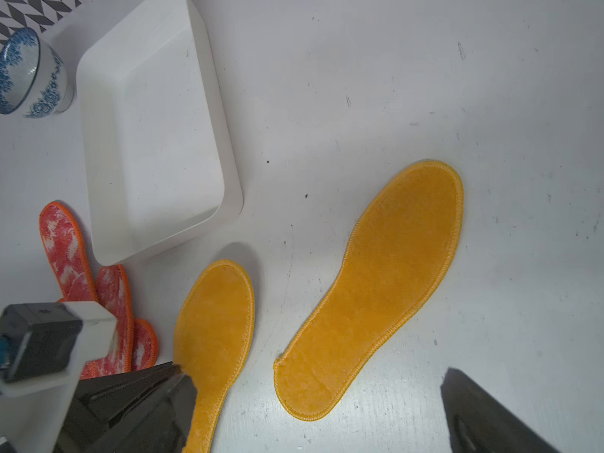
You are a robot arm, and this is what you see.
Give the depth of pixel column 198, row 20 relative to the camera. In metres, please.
0.294 metres
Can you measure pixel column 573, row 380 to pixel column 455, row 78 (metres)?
0.225 metres
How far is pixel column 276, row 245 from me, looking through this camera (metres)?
0.251 metres
